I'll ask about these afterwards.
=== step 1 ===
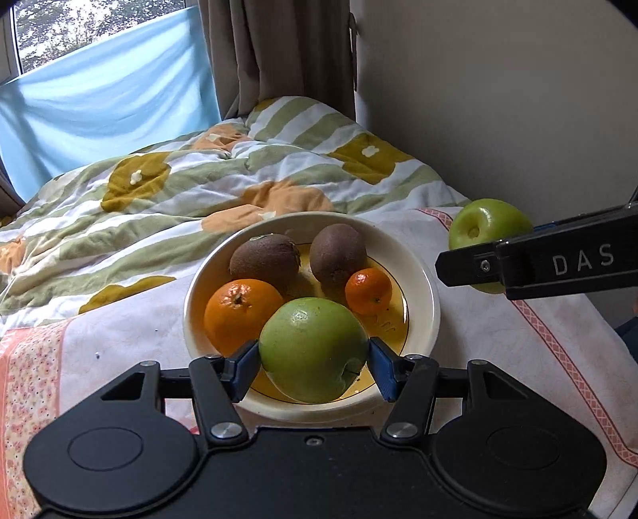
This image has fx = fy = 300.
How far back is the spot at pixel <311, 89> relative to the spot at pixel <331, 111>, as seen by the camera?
21.9 cm
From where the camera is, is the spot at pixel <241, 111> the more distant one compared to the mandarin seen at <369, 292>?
Yep
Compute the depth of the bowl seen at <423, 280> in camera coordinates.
23.3 cm
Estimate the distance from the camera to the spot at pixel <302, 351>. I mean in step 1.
12.4 cm
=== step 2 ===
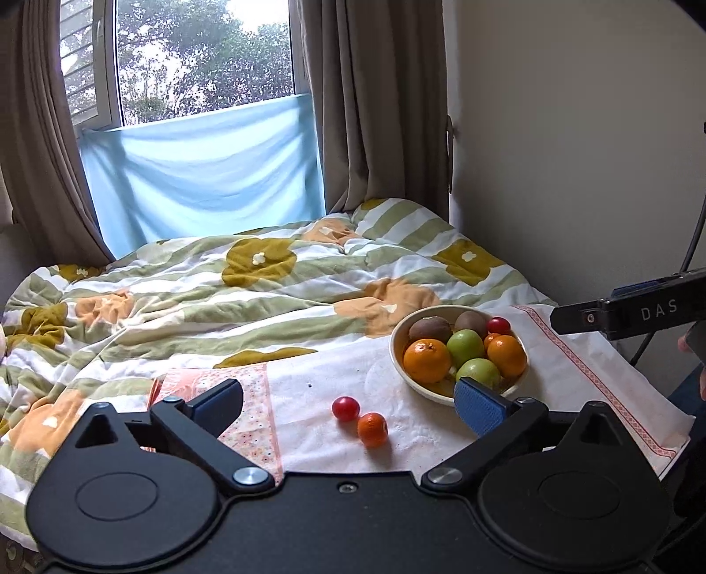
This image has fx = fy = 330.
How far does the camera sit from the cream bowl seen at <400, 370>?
40.6 cm
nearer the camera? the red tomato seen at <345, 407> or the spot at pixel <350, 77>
The red tomato seen at <345, 407>
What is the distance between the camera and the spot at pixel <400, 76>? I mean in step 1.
88.8 cm
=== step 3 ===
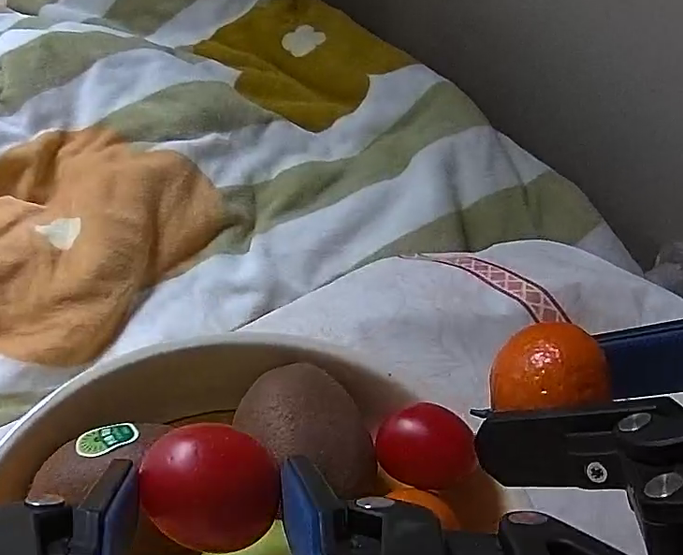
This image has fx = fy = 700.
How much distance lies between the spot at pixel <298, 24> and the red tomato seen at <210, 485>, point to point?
73.7 cm
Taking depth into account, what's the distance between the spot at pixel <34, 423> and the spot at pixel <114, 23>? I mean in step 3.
74.2 cm
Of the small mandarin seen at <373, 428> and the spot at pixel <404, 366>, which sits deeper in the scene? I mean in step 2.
The spot at pixel <404, 366>
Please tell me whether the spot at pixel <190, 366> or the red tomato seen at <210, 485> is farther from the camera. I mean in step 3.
The spot at pixel <190, 366>
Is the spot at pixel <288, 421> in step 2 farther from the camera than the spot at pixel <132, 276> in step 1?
Nope
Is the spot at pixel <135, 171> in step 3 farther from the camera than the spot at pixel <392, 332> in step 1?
Yep
